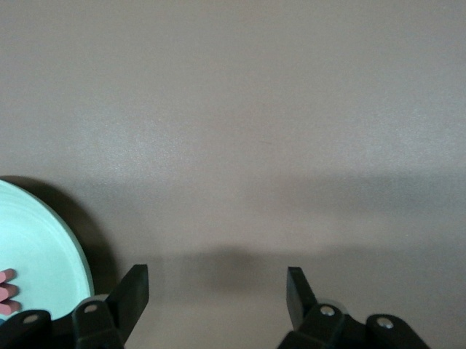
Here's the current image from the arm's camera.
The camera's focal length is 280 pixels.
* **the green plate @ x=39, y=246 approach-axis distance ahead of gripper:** 6.4 centimetres
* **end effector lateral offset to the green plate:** left 15.0 centimetres
